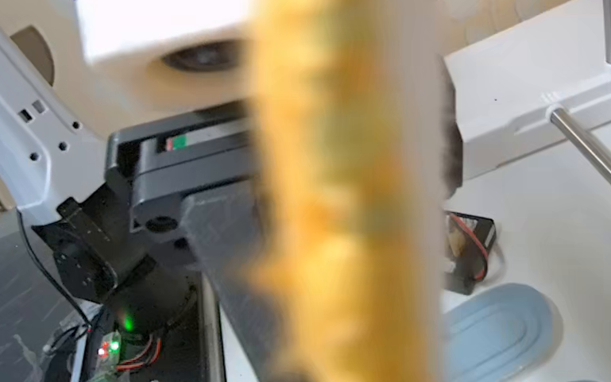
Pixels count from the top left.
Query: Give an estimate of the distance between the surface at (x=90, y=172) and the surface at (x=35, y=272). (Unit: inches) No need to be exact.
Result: 11 in.
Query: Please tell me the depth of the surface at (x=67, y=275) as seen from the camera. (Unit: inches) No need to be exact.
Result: 20 in.
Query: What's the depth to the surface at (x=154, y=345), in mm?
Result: 511 mm.
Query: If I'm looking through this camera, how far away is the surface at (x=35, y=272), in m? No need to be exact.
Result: 0.70 m.
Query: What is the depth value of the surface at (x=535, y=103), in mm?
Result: 512 mm.
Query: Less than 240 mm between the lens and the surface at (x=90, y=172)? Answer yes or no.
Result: No.
